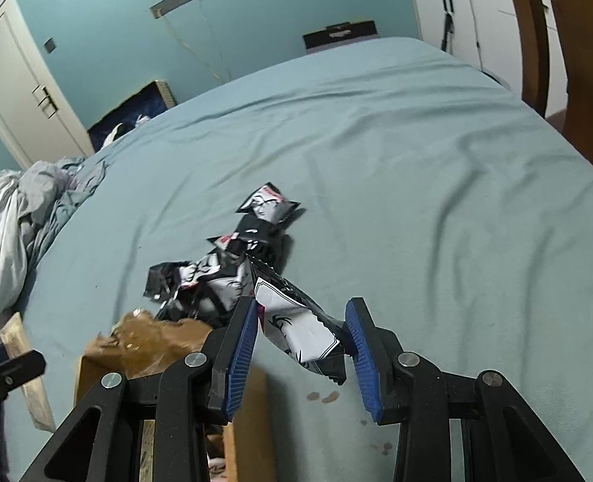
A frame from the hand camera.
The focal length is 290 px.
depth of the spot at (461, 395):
63 mm
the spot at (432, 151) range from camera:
342 mm
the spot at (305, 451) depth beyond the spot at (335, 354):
87 mm
